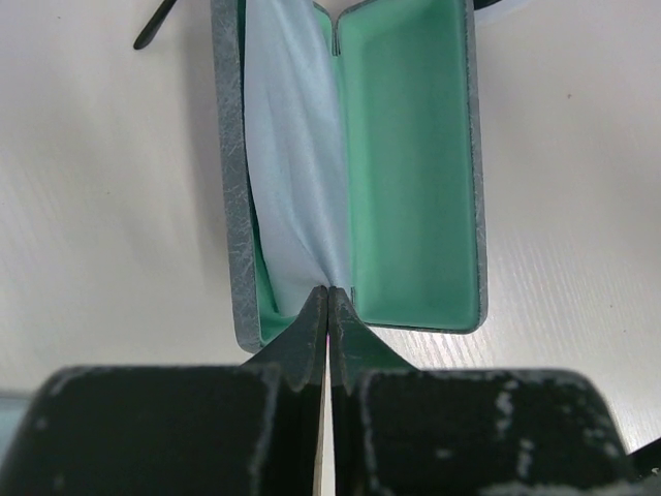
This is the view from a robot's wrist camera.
**Question:** What's the range from the camera to the surface at (x=506, y=91)? Tell me briefly.
**Answer:** 23.4 centimetres.

**Question:** What's the range from the camera to the surface at (x=520, y=255)? Tell me briefly.
**Answer:** 23.9 centimetres.

**Question:** What's the range from the camera to the surface at (x=129, y=208)? Tell me briefly.
**Answer:** 20.2 centimetres.

**Question:** What's the range from the camera to the surface at (x=491, y=151)? Tell me briefly.
**Answer:** 23.4 centimetres.

**Question:** What's the range from the camera to the surface at (x=646, y=245)? Tell me briefly.
**Answer:** 25.4 centimetres.

**Question:** What's the range from the camera to the surface at (x=382, y=228)? Tell me briefly.
**Answer:** 21.0 centimetres.

